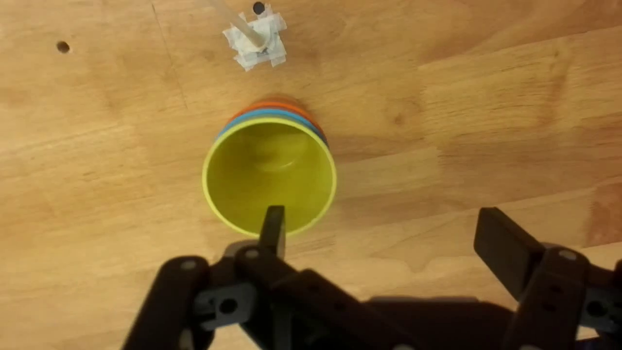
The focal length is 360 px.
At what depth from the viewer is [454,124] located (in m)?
0.326

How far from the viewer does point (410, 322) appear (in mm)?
87

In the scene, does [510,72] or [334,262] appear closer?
[510,72]

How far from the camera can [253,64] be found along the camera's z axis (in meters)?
0.296

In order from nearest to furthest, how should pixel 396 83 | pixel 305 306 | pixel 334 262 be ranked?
pixel 305 306, pixel 396 83, pixel 334 262

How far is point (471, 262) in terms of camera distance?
0.394 m

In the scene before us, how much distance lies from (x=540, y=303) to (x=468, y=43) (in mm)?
265

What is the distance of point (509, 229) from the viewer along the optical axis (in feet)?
0.445

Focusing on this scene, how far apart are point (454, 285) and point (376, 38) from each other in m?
0.285

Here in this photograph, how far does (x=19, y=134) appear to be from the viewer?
1.023 feet

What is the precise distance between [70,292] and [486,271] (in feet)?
1.498

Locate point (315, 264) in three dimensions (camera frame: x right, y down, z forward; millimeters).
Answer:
(3, 95, 385)

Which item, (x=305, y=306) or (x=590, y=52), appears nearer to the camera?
(x=305, y=306)

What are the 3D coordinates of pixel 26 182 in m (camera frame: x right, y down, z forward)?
(-0.264, 0.005, 0.330)

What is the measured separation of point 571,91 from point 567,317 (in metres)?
0.313

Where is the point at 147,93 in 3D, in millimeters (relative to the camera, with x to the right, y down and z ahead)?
(-139, -71, 302)

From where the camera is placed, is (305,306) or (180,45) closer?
(305,306)

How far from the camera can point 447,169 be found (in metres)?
0.345

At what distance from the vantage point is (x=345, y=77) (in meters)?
0.304

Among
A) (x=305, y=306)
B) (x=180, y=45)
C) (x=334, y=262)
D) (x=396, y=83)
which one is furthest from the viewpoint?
(x=334, y=262)

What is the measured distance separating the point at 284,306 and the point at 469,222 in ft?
1.075

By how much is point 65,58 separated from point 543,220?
47.2cm

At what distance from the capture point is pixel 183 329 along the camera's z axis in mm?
84
